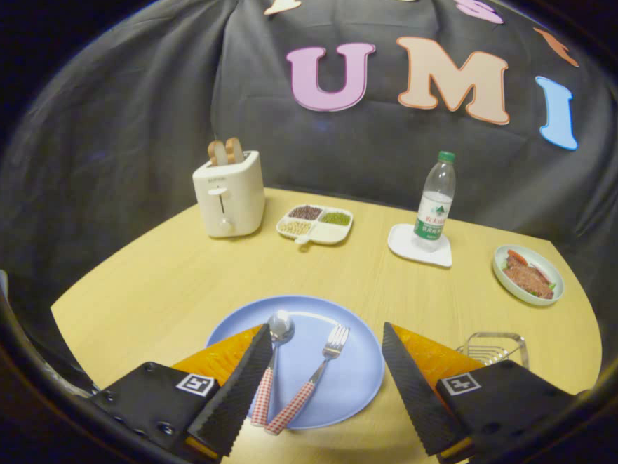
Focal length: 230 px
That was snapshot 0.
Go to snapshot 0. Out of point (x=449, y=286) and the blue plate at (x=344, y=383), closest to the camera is the blue plate at (x=344, y=383).
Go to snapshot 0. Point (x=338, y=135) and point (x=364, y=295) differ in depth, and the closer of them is point (x=364, y=295).
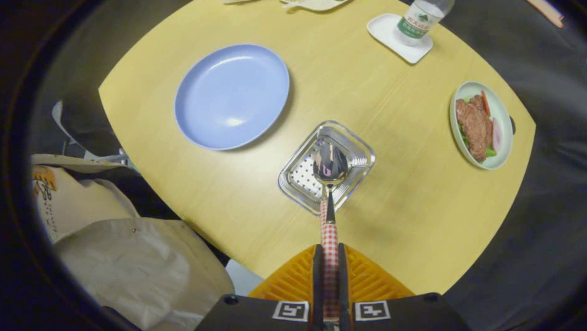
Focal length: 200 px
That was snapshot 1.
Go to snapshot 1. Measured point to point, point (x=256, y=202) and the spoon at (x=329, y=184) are 6.6 inches apart.
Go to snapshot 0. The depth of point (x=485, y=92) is 14.9 inches.
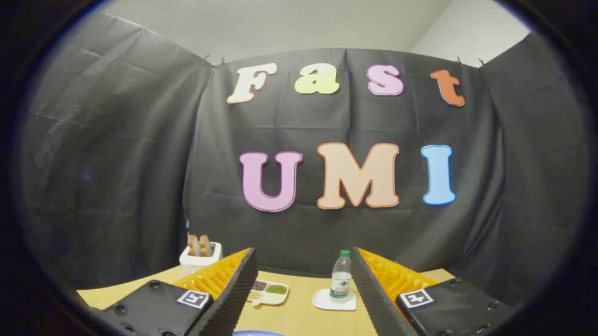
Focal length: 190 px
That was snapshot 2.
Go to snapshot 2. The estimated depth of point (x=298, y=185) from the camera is 32.2 inches.
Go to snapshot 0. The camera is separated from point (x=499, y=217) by 21.4 inches.
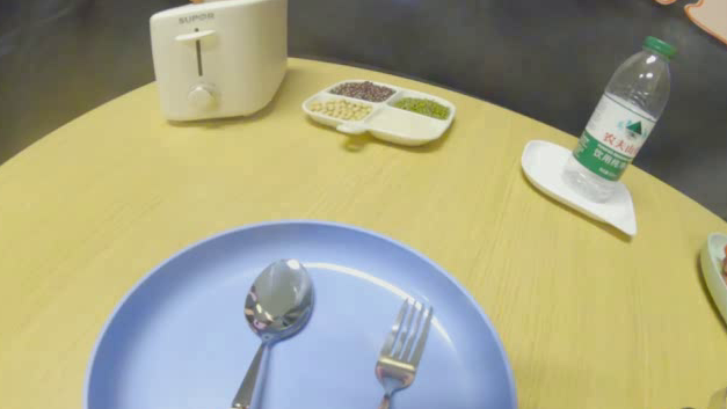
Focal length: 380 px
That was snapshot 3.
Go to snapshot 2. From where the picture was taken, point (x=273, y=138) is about 35.1 inches away.
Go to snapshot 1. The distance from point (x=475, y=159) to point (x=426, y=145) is 4.7 inches.
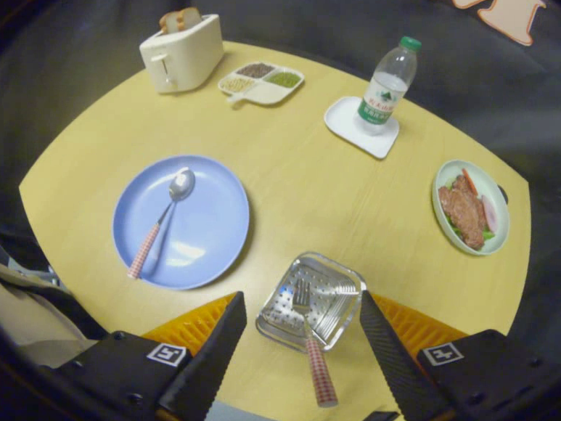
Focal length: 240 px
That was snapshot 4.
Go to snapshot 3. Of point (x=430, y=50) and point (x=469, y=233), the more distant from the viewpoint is point (x=430, y=50).
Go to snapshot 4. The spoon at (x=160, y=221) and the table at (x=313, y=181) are 9.5 inches apart.
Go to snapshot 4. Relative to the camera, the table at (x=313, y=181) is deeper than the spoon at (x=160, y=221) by 2.0 inches.
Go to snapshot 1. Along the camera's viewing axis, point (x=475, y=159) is 10.8 inches out.
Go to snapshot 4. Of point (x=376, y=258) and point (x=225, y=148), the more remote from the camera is point (x=225, y=148).
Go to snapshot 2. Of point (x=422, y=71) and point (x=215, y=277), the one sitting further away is point (x=422, y=71).
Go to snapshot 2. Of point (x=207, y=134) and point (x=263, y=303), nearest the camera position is point (x=263, y=303).
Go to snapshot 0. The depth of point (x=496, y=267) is 13.5 inches.
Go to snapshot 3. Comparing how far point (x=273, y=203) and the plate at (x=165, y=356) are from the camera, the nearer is the plate at (x=165, y=356).
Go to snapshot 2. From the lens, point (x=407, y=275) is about 3.3 inches away.
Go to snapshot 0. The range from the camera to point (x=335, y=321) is 11.5 inches.
